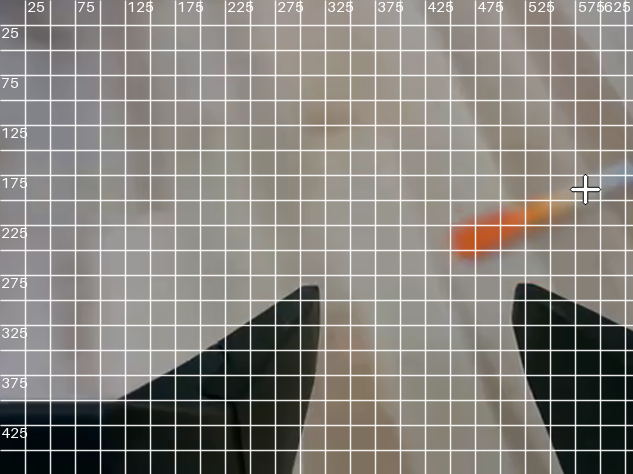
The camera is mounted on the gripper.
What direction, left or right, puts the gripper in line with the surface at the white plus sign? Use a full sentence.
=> Relative to my fingers, the surface at the white plus sign is on my right.
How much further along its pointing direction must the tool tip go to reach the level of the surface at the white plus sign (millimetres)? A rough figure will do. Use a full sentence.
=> The approach-axis offset between the TCP and the surface at the white plus sign is 130 mm.
